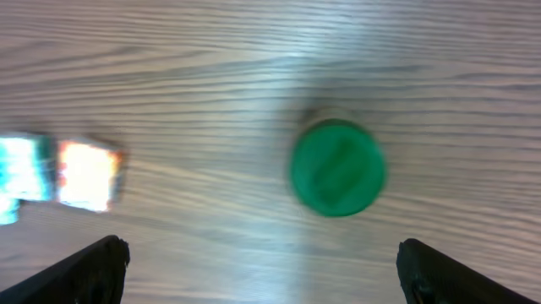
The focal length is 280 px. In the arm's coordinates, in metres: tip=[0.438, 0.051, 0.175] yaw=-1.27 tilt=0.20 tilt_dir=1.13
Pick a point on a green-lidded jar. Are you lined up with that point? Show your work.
Green-lidded jar: pixel (336, 165)
Going straight down, the gripper lands at: (290, 162)
Gap right in the picture ≈ 0.030 m
Gap up in the picture ≈ -0.001 m
Picture right, in the arm's axes = (cos(yaw), sin(yaw)) = (cos(-1.27), sin(-1.27)) = (0.296, -0.955)
Picture up, in the arm's axes = (-sin(yaw), cos(yaw)) = (0.955, 0.296)
Move = gap right × picture right + gap up × picture up = 0.030 × (0.296, -0.955) + (-0.001) × (0.955, 0.296) = (0.008, -0.029) m
Goal = tip + move = (0.438, 0.051) + (0.008, -0.029) = (0.446, 0.022) m
Distance to move = √(0.008² + (-0.029)²) = 0.030 m
Lined up (within 0.02 m)? 0.030 ≥ 0.02, so no
